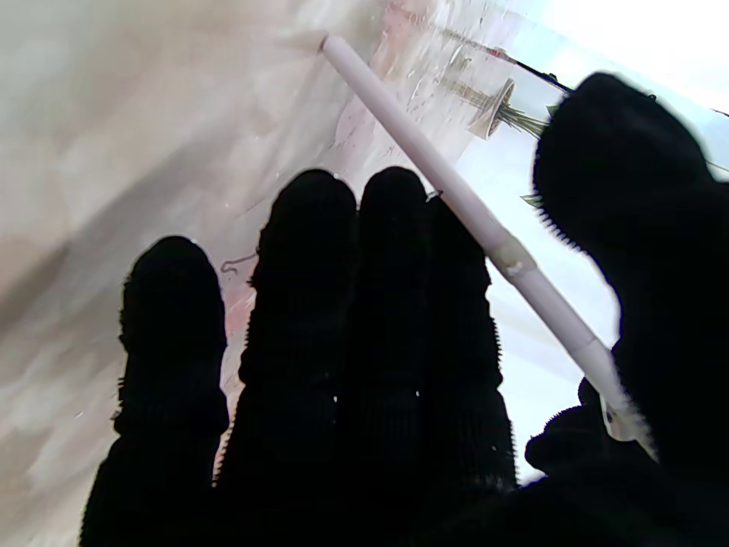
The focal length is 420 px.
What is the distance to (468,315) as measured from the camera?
9.6cm

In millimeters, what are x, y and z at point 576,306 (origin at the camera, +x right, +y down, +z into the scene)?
(358, 56, 692)

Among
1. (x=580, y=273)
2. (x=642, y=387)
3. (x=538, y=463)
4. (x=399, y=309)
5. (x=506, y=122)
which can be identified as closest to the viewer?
(x=642, y=387)

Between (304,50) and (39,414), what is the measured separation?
12.6 centimetres

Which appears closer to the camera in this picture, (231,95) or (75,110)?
(75,110)

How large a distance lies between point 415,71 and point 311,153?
10.2cm

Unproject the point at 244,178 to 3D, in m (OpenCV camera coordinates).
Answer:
(-0.039, -0.031, 0.136)

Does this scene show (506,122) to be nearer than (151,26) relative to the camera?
No

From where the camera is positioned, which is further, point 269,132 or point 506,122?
point 506,122

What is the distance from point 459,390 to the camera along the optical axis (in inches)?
3.60

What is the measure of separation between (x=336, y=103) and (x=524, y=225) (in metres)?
0.694

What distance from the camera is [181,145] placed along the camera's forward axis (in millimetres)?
101

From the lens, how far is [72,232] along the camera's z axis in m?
0.086

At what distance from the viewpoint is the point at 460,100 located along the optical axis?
419 mm

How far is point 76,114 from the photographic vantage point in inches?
2.86

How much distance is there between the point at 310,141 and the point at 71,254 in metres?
0.097

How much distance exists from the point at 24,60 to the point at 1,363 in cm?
6.5

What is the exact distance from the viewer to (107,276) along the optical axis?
104mm

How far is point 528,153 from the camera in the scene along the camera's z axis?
2.938 feet

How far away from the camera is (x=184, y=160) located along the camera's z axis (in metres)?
0.105

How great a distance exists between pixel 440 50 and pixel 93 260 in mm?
234

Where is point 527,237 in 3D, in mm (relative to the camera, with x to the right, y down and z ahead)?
(304, -67, 769)

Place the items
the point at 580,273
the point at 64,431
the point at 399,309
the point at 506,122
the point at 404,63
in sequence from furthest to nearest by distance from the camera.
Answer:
1. the point at 506,122
2. the point at 580,273
3. the point at 404,63
4. the point at 64,431
5. the point at 399,309
